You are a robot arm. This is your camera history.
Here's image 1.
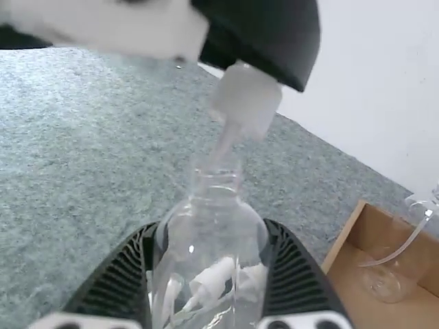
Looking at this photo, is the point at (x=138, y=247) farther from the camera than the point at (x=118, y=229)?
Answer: no
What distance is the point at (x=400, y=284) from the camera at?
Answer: From the lens, the point at (x=400, y=284) is about 298 mm away.
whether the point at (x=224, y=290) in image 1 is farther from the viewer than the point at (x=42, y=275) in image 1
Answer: no
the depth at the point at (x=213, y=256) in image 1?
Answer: The point at (x=213, y=256) in image 1 is at a depth of 113 mm.
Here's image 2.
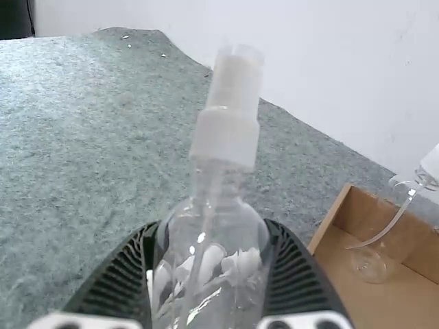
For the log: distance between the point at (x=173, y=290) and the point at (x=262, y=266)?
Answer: The point at (x=173, y=290) and the point at (x=262, y=266) are 33 mm apart.
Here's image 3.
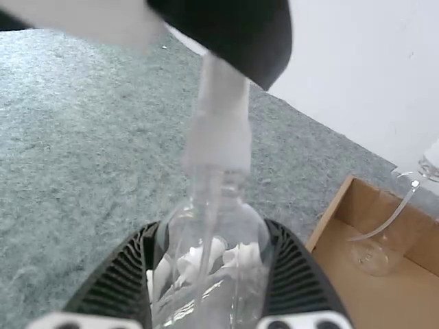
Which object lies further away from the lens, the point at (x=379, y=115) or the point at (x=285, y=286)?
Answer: For the point at (x=379, y=115) versus the point at (x=285, y=286), the deeper object is the point at (x=379, y=115).
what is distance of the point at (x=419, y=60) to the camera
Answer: Seen from the camera, the point at (x=419, y=60) lies at a depth of 367 mm.
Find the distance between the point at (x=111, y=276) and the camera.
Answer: The point at (x=111, y=276) appears at a camera distance of 90 mm.
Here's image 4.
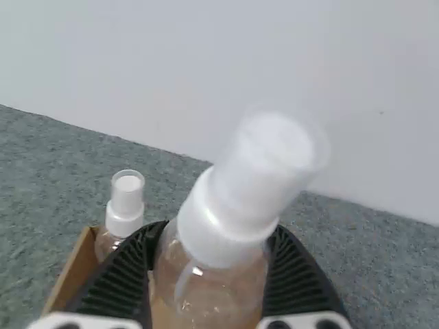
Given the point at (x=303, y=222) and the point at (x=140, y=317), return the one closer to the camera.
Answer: Looking at the point at (x=303, y=222) and the point at (x=140, y=317), what sits nearer the lens is the point at (x=140, y=317).
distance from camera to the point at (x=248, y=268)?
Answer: The estimated depth of the point at (x=248, y=268) from the camera is 111 mm.
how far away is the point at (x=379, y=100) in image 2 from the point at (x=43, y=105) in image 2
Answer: Taking depth into account, the point at (x=43, y=105) in image 2 and the point at (x=379, y=100) in image 2 are 416 mm apart.
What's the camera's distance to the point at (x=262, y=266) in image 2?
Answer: The point at (x=262, y=266) in image 2 sits 113 mm from the camera.
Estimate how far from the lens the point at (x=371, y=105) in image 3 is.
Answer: The range from the camera to the point at (x=371, y=105) in image 3 is 421 mm.
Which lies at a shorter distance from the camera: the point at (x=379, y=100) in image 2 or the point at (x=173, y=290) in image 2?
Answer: Between the point at (x=379, y=100) in image 2 and the point at (x=173, y=290) in image 2, the lens is nearest to the point at (x=173, y=290) in image 2.
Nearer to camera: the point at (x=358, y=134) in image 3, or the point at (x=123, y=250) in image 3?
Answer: Measured from the camera, the closer of the point at (x=358, y=134) in image 3 and the point at (x=123, y=250) in image 3 is the point at (x=123, y=250) in image 3.
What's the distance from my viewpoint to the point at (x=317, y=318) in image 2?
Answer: In camera coordinates, the point at (x=317, y=318) in image 2 has a depth of 76 mm.
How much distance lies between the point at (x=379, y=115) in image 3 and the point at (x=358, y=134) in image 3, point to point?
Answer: The real-world distance between the point at (x=379, y=115) in image 3 and the point at (x=358, y=134) in image 3 is approximately 39 mm.
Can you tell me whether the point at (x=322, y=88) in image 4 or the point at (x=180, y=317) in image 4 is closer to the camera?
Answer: Of the two, the point at (x=322, y=88) in image 4 and the point at (x=180, y=317) in image 4, the one nearest the camera is the point at (x=180, y=317) in image 4.
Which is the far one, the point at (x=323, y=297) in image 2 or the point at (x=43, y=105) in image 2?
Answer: Of the point at (x=323, y=297) in image 2 and the point at (x=43, y=105) in image 2, the one sitting further away is the point at (x=43, y=105) in image 2.
